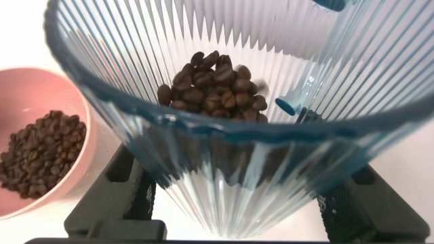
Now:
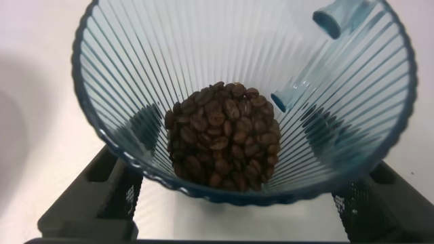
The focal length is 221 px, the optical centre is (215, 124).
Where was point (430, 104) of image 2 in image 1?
[379, 168]
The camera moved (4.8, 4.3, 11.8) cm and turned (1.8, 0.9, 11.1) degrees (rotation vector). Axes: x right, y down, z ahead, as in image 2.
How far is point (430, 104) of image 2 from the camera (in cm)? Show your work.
Match in image 1: (379, 168)
Lens distortion: small
With the camera's turn undone = (379, 168) rotated by (-1.8, -0.9, -11.1) degrees = (380, 143)
Shift in x = 380 - 430 = -50 px
Pixels from centre = 380 - 215 = 165 px
Depth = (focal length * move right - pixels from centre * move ahead) / shift = (221 * 4.8 - 165 * 11.8) / (-50) = (1060.8 - 1947) / (-50) = -886.2 / (-50) = 17.7 cm
